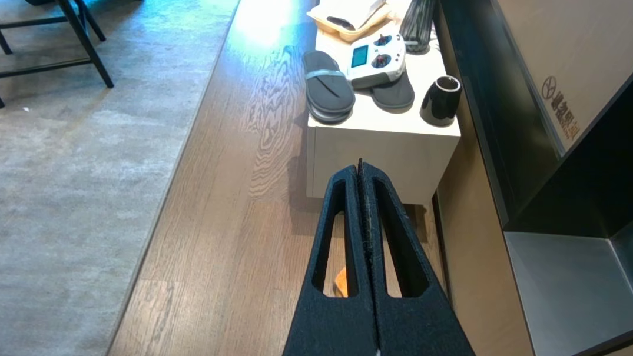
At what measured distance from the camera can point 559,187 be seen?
0.685 meters

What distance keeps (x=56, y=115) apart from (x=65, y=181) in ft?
1.176

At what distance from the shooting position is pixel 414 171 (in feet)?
3.433

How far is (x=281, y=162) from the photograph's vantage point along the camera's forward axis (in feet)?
4.559

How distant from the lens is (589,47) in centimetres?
60.0

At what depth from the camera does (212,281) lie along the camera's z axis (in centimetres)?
109.0

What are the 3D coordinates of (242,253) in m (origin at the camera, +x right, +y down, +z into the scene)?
(-0.228, 0.230, 1.150)

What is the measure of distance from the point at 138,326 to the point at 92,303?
0.152m

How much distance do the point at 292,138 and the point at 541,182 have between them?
3.112ft

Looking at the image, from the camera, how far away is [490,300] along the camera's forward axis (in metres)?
0.828

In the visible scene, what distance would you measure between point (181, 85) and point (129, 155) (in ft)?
1.382

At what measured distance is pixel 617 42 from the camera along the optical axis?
545 millimetres

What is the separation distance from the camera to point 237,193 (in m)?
1.289

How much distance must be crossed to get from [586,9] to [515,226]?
419 mm

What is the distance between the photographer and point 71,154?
1366 mm

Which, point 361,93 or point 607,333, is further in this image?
point 361,93

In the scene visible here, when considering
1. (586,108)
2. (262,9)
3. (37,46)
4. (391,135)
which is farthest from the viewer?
(262,9)

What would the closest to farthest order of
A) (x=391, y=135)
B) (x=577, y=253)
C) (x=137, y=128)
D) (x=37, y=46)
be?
(x=577, y=253), (x=391, y=135), (x=137, y=128), (x=37, y=46)

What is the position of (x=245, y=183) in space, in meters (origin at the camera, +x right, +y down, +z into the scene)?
(-0.250, 0.018, 1.320)

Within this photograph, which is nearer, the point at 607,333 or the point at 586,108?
the point at 586,108

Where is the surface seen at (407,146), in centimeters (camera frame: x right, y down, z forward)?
(23.4, -8.3, 97.6)

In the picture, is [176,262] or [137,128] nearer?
[176,262]

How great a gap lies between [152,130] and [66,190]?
1.182ft
